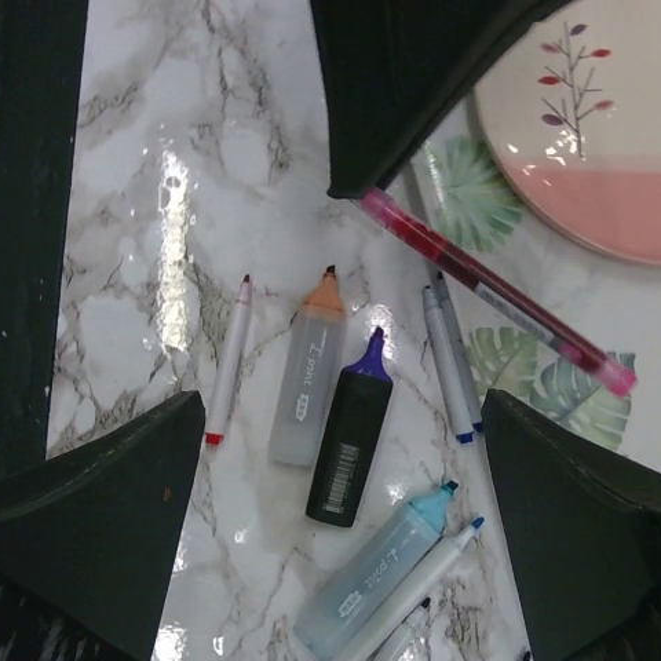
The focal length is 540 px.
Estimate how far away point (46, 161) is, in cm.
28.9
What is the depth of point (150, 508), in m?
0.113
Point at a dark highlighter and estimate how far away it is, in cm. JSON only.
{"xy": [364, 389], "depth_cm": 26.6}
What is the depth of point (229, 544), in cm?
26.1
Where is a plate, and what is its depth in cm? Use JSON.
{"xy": [639, 120], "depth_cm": 31.4}
